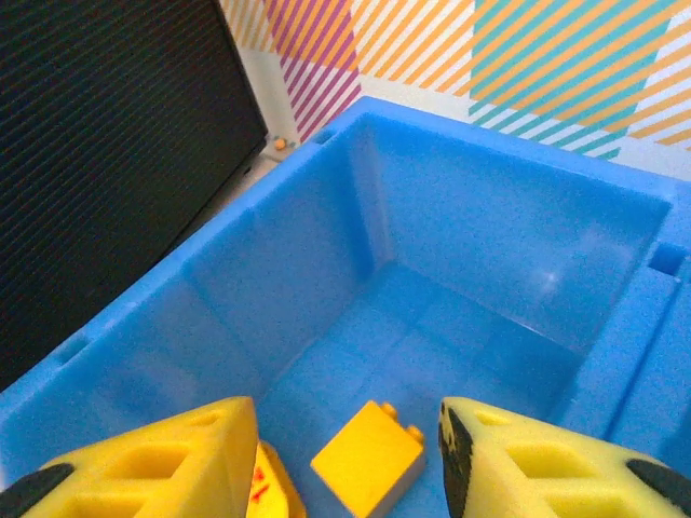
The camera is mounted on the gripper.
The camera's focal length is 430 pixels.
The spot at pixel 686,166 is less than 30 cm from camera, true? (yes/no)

Yes

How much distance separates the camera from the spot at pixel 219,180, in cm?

Around 34 cm

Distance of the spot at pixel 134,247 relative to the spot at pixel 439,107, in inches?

Around 9 in

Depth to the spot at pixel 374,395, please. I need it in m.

Around 0.23 m

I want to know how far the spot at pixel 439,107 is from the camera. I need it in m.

Around 0.27 m

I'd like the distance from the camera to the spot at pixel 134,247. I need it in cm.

Around 28 cm

